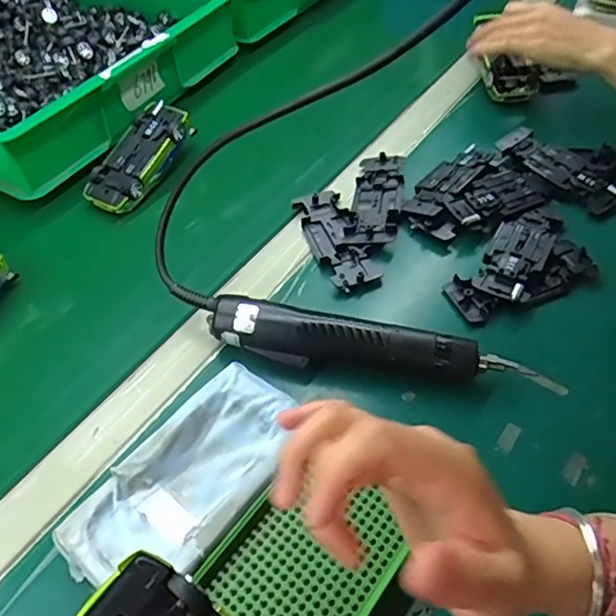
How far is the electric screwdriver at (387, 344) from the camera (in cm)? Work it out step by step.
Opposite edges: (208, 320), (565, 387)
Physical size across the line of sight ≈ 27.1 cm
Size in pixels = √((565 - 208)² + (387 - 320)²) = 363 px
Focal length ≈ 580 px
Distance = focal length · physical size / size in pixels = 580 · 27.1 / 363 = 43.3 cm
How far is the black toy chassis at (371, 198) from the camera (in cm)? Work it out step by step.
Opposite edges: (383, 151), (363, 244)
Physical size across the line of sight ≈ 9.1 cm
Size in pixels = √((383 - 363)² + (244 - 151)²) = 95 px
Distance = focal length · physical size / size in pixels = 580 · 9.1 / 95 = 55.6 cm
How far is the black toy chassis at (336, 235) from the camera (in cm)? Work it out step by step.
Opposite edges: (314, 193), (378, 280)
Physical size across the line of sight ≈ 9.8 cm
Size in pixels = √((378 - 314)² + (280 - 193)²) = 108 px
Distance = focal length · physical size / size in pixels = 580 · 9.8 / 108 = 52.6 cm
